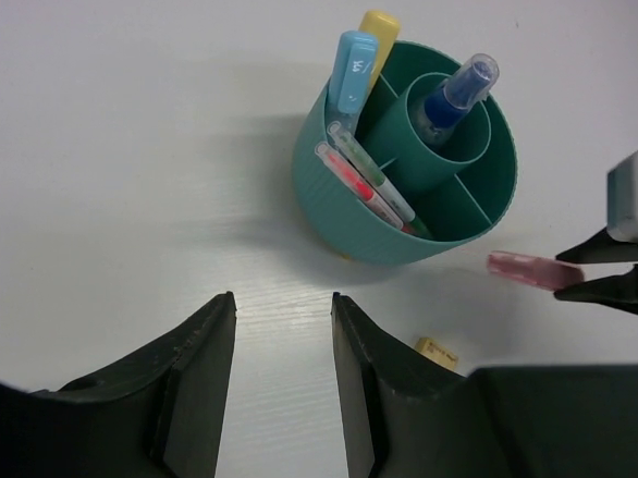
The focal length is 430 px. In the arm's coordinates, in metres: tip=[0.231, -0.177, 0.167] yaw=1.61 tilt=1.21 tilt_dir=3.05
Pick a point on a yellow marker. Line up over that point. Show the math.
Yellow marker: at (378, 25)
Where the gripper would land: (213, 347)
Gap right in the image ≈ 0.067 m
Gap up in the image ≈ 0.177 m
Image right, in the arm's axes = (cos(yaw), sin(yaw)) = (cos(1.61), sin(1.61)) = (-0.039, 0.999)
Image up, in the arm's axes = (-sin(yaw), cos(yaw)) = (-0.999, -0.039)
Move = gap right × image right + gap up × image up = 0.067 × (-0.039, 0.999) + 0.177 × (-0.999, -0.039) = (-0.179, 0.060) m
Goal = tip + move = (0.231, -0.177) + (-0.179, 0.060) = (0.052, -0.117) m
Length of the move = √((-0.179)² + 0.060²) = 0.189 m
Lined up already (within 0.02 m)? 0.189 ≥ 0.02, so no
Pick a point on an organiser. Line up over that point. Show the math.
Organiser: at (346, 212)
Where the gripper would land: (213, 347)
Gap right in the image ≈ 0.067 m
Gap up in the image ≈ 0.077 m
Image right, in the arm's axes = (cos(yaw), sin(yaw)) = (cos(1.61), sin(1.61)) = (-0.039, 0.999)
Image up, in the arm's axes = (-sin(yaw), cos(yaw)) = (-0.999, -0.039)
Move = gap right × image right + gap up × image up = 0.067 × (-0.039, 0.999) + 0.077 × (-0.999, -0.039) = (-0.080, 0.064) m
Goal = tip + move = (0.231, -0.177) + (-0.080, 0.064) = (0.151, -0.113) m
Length of the move = √((-0.080)² + 0.064²) = 0.102 m
Lined up already (within 0.02 m)? 0.102 ≥ 0.02, so no
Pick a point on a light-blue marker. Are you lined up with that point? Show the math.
Light-blue marker: at (351, 72)
Where the gripper would land: (213, 347)
Gap right in the image ≈ 0.054 m
Gap up in the image ≈ 0.148 m
Image right, in the arm's axes = (cos(yaw), sin(yaw)) = (cos(1.61), sin(1.61)) = (-0.039, 0.999)
Image up, in the arm's axes = (-sin(yaw), cos(yaw)) = (-0.999, -0.039)
Move = gap right × image right + gap up × image up = 0.054 × (-0.039, 0.999) + 0.148 × (-0.999, -0.039) = (-0.150, 0.048) m
Goal = tip + move = (0.231, -0.177) + (-0.150, 0.048) = (0.081, -0.129) m
Length of the move = √((-0.150)² + 0.048²) = 0.157 m
Lined up (within 0.02 m)? 0.157 ≥ 0.02, so no
